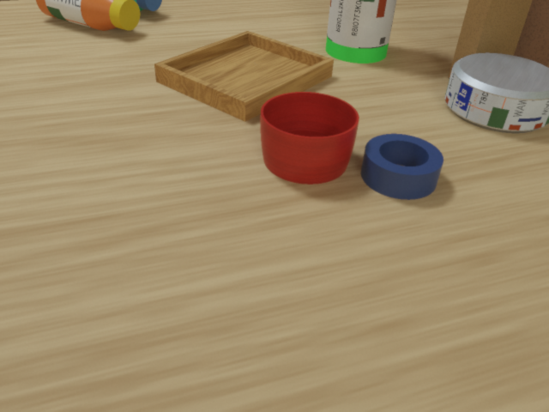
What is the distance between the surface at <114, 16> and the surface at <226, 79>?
Approx. 0.155 metres
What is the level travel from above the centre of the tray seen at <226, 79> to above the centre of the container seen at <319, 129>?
Approx. 0.139 metres
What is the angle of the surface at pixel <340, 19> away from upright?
Approx. 0 degrees
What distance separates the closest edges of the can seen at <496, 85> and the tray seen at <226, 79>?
Approx. 0.102 metres
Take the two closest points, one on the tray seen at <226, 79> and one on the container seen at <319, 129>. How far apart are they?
Approx. 0.036 metres
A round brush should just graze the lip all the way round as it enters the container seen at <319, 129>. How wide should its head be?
Approx. 0.061 metres
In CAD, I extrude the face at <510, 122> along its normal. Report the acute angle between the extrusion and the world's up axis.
Approx. 90 degrees
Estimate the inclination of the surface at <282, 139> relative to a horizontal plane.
Approx. 89 degrees
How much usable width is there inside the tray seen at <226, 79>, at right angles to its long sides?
Approx. 0.094 metres
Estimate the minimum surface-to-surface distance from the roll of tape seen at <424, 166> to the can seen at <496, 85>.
Approx. 0.079 metres
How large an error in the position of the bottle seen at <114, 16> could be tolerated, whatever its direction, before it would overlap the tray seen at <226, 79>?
Approx. 0.100 metres
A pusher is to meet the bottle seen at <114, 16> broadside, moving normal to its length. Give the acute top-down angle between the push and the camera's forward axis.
Approx. 30 degrees
